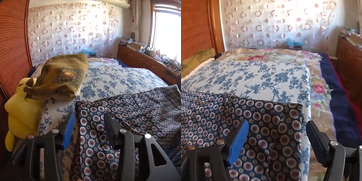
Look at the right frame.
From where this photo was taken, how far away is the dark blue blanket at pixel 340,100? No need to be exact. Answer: 594 millimeters from the camera.
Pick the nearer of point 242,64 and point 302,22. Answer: Closer: point 242,64
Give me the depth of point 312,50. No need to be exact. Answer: 1887 millimeters, roughly.
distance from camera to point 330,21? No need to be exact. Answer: Roughly 1423 millimeters from the viewpoint.
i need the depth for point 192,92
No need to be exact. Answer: Close to 291 millimeters.
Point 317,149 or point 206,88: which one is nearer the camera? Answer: That would be point 317,149.
